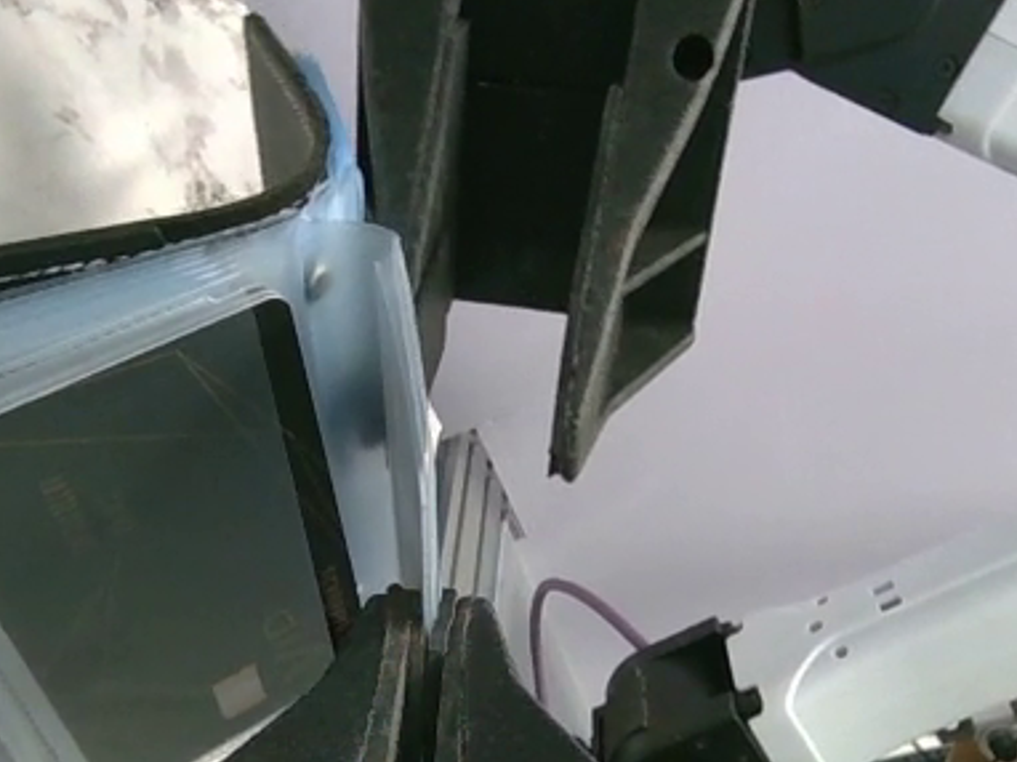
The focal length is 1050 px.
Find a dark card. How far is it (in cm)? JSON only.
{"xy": [145, 528], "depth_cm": 16.3}
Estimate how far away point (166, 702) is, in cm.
17.7
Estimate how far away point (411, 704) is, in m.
0.101
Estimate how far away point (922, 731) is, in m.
0.391
